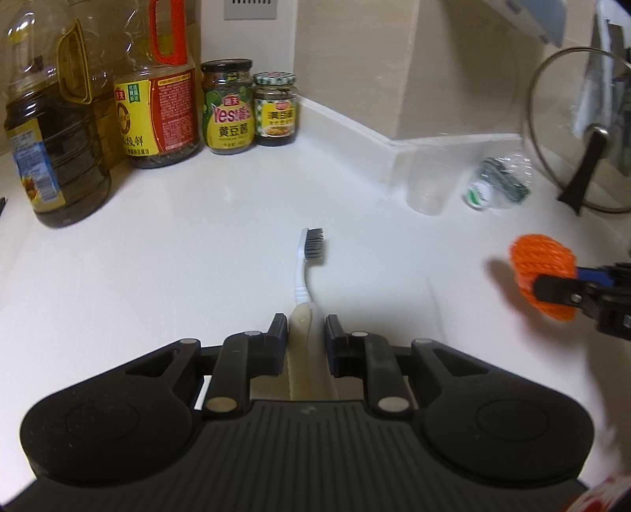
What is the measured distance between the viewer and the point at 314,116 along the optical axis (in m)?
0.370

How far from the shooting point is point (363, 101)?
11.91 inches

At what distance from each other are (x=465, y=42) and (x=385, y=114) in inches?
5.65

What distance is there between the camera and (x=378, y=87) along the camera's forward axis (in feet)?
0.898

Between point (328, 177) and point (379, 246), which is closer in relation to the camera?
point (379, 246)

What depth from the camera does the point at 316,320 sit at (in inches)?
6.20

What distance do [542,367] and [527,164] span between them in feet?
1.248

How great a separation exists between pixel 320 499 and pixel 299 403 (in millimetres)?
29

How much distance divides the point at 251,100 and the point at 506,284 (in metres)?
0.345

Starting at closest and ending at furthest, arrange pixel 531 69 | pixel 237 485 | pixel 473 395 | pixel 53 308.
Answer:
pixel 237 485
pixel 473 395
pixel 53 308
pixel 531 69

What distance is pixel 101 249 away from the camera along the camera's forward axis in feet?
0.726

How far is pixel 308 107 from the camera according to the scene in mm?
374

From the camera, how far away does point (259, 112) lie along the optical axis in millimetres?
353

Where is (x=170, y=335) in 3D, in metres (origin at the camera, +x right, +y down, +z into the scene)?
(-0.086, 0.054, 0.171)

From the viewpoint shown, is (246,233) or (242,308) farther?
(246,233)

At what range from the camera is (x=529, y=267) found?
0.525ft

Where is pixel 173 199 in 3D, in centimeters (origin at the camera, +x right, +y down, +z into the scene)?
(-13.6, -5.2, 28.1)

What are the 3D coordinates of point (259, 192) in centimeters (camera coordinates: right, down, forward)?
(-4.8, -6.0, 30.0)

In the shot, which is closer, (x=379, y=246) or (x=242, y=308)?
(x=242, y=308)

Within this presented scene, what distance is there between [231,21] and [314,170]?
0.786 feet

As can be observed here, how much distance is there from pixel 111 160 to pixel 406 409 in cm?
41.8

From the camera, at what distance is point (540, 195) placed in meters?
0.381

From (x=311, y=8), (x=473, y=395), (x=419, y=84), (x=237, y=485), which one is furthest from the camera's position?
(x=311, y=8)
